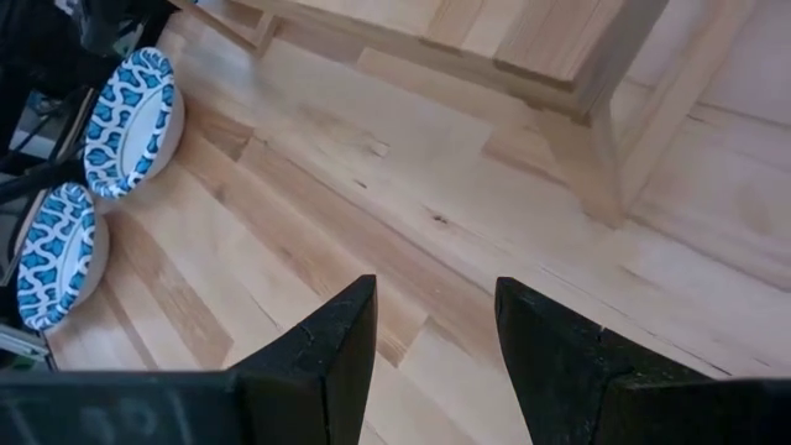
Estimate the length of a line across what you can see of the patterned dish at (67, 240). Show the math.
Physical size ≈ 17.0 cm
Edge pixels: (50, 326), (78, 185)
Size in pixels = √((78 − 50)² + (326 − 185)²) = 144 px
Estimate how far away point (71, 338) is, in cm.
50.6
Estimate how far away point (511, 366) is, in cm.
9.4
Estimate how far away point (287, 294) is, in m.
0.34
